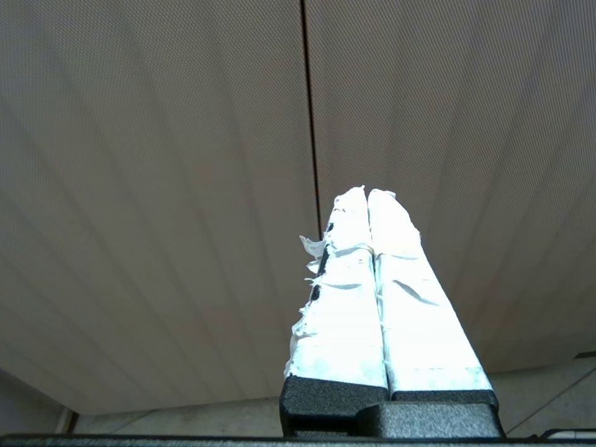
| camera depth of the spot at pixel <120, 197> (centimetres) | 33 |
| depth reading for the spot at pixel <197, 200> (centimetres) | 33 |
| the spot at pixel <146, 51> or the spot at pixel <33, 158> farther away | spot at pixel <33, 158> |
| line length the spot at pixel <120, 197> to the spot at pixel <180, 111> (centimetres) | 10 |
